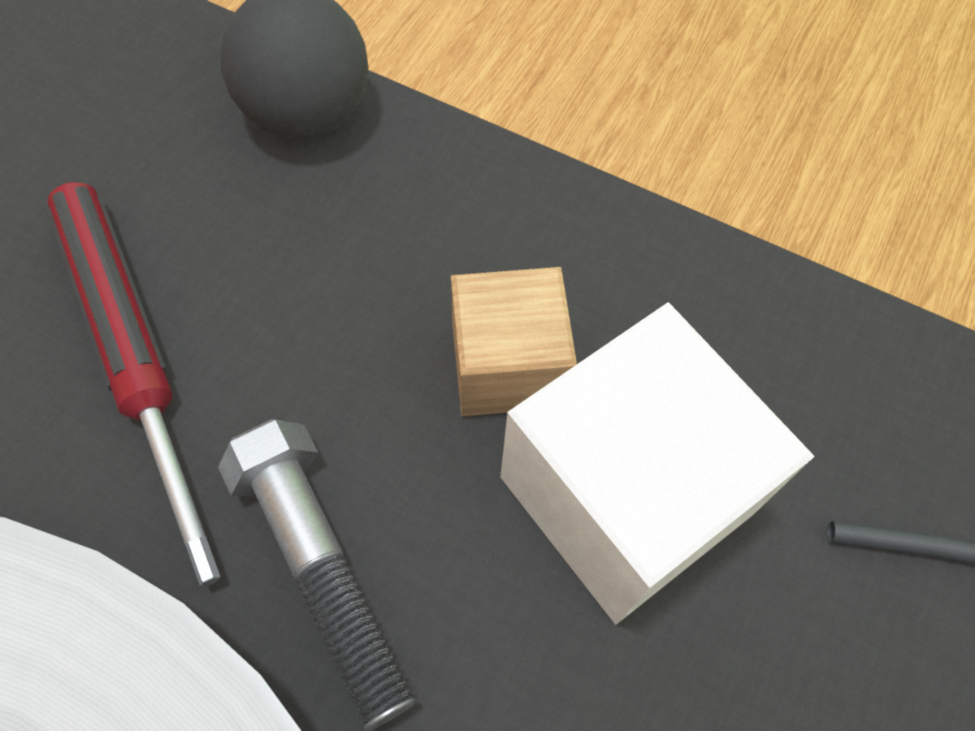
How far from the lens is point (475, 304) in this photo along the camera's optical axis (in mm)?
202

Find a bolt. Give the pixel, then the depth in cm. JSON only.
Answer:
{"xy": [317, 562], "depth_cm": 18.7}

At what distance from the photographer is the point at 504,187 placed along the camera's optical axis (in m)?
0.249

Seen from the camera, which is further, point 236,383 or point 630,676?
point 236,383

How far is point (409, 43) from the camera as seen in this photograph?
1289mm

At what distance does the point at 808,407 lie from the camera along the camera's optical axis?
221mm

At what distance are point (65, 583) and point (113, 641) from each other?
1.6 cm

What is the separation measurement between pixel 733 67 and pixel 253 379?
1223 mm

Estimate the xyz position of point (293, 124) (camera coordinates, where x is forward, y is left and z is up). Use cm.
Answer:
(23.4, 5.2, 6.4)

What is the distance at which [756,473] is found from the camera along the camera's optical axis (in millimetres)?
168

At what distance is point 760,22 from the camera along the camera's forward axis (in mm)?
1323

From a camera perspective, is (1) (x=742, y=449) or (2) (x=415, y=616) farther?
(2) (x=415, y=616)

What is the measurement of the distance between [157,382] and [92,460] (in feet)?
0.084

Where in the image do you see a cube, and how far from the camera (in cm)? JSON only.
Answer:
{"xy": [509, 336], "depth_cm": 19.8}

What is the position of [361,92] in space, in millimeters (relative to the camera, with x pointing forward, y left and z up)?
(241, 35, 75)

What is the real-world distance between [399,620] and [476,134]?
0.460 feet

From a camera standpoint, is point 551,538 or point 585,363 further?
point 551,538

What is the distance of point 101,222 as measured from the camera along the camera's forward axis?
228mm

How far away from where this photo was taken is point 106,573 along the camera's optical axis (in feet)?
0.587
